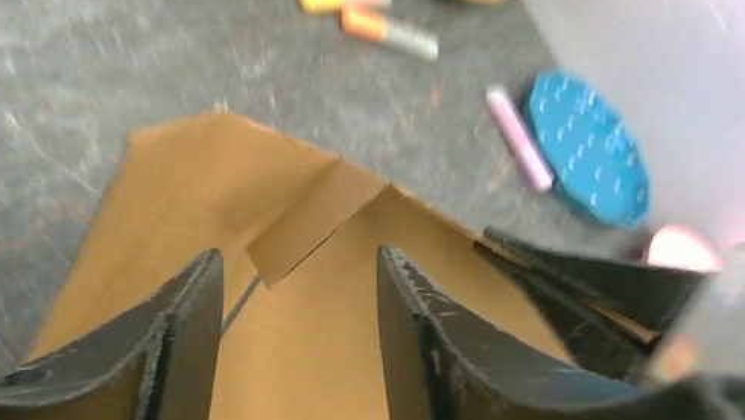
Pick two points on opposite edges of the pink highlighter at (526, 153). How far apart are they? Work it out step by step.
Real size ≈ 12.0 cm
Opposite edges: (491, 89), (546, 189)
Size in the image = √((546 - 491)² + (189 - 89)²) = 114 px
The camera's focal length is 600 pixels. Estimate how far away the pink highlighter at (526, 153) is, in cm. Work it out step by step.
Distance from the camera = focal length × real size / size in the image = 600 × 12.0 / 114 = 63.2 cm
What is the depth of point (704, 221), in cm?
68.8
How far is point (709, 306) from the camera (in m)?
0.115
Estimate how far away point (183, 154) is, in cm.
22.8
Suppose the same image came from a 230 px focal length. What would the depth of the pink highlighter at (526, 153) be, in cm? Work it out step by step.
Distance from the camera = focal length × real size / size in the image = 230 × 12.0 / 114 = 24.2 cm
